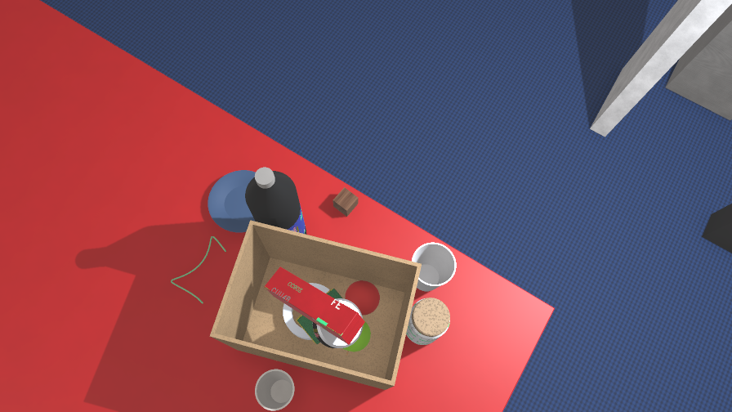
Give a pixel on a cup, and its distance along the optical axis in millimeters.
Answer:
(274,389), 1032 millimeters

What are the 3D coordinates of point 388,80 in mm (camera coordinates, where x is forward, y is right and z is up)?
(2080, 86, 482)

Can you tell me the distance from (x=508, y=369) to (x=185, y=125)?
0.871 meters

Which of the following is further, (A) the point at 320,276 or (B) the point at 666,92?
(B) the point at 666,92

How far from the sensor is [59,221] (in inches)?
44.87

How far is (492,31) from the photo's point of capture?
2174mm

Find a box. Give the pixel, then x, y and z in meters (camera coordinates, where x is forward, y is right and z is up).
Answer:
(315, 305), at (0.896, -0.083, -0.165)

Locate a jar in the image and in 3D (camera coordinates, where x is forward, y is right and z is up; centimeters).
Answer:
[428, 321], at (96.0, 11.1, -20.5)

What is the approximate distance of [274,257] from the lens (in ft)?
3.635

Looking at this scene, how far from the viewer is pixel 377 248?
113.9cm

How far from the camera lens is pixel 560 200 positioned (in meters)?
1.927

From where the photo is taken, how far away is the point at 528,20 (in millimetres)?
2199

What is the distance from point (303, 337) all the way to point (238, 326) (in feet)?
0.422

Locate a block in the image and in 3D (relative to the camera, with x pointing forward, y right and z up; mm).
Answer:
(345, 202), at (1133, -42, 8)

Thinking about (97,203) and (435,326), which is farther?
(97,203)

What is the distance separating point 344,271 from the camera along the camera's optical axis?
107.3cm

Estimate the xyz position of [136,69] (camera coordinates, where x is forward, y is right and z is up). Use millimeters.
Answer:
(1274, -540, 322)

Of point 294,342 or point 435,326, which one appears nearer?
point 435,326

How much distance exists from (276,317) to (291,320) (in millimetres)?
41

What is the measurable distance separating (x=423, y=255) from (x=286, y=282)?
0.289 metres

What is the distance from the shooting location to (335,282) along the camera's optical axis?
1.109m
